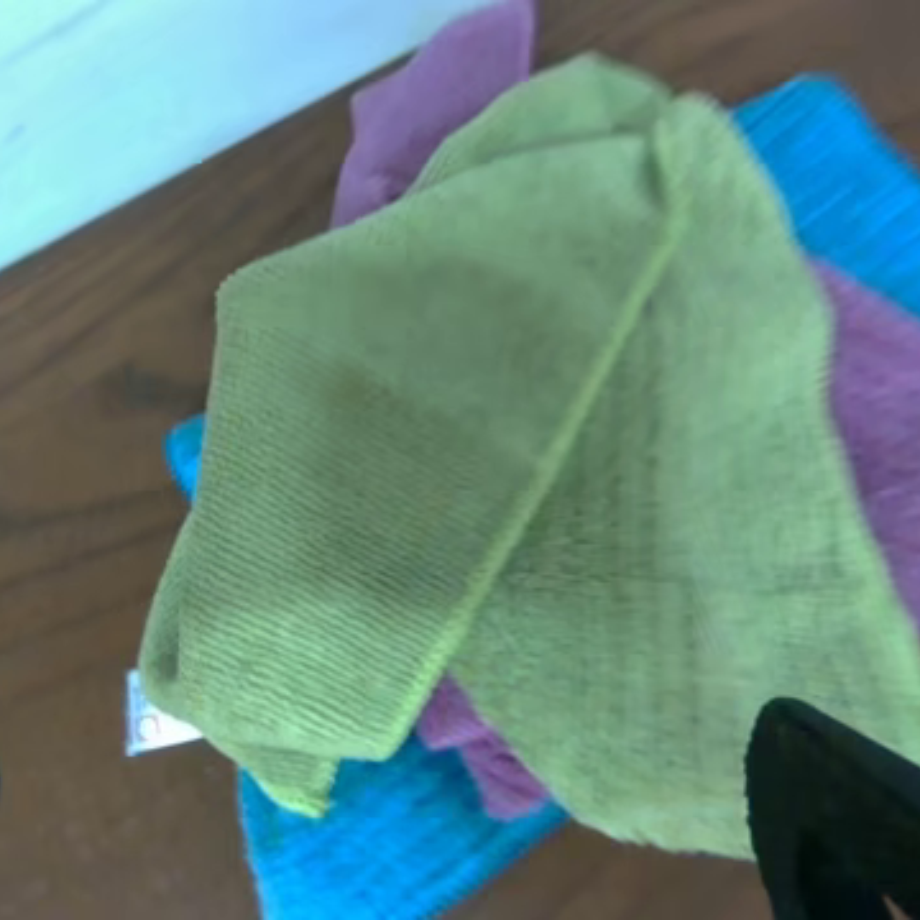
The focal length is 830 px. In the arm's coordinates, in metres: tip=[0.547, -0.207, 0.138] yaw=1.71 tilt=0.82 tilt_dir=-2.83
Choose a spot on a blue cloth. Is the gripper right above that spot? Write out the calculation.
Blue cloth: pixel (402, 852)
Where the gripper would land: (450, 771)
Error right in the image ≈ -0.013 m
Error up in the image ≈ -0.019 m
Image right, in the arm's axes = (cos(yaw), sin(yaw)) = (cos(1.71), sin(1.71)) = (-0.139, 0.990)
Image up, in the arm's axes = (-sin(yaw), cos(yaw)) = (-0.990, -0.139)
Move = error right × image right + error up × image up = -0.013 × (-0.139, 0.990) + (-0.019) × (-0.990, -0.139) = (0.021, -0.010) m
New position = tip + move = (0.547, -0.207) + (0.021, -0.010) = (0.568, -0.217) m
Length of the move = √(0.021² + (-0.010)²) = 0.023 m
Lined up (within 0.02 m)? 0.023 ≥ 0.02, so no
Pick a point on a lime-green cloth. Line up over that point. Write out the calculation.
Lime-green cloth: pixel (527, 502)
Where the gripper would land: (450, 771)
Error right in the image ≈ 0.023 m
Error up in the image ≈ 0.053 m
Image right, in the arm's axes = (cos(yaw), sin(yaw)) = (cos(1.71), sin(1.71)) = (-0.139, 0.990)
Image up, in the arm's axes = (-sin(yaw), cos(yaw)) = (-0.990, -0.139)
Move = error right × image right + error up × image up = 0.023 × (-0.139, 0.990) + 0.053 × (-0.990, -0.139) = (-0.056, 0.015) m
New position = tip + move = (0.547, -0.207) + (-0.056, 0.015) = (0.491, -0.192) m
Length of the move = √((-0.056)² + 0.015²) = 0.058 m
Already lined up (within 0.02 m)? 0.058 ≥ 0.02, so no
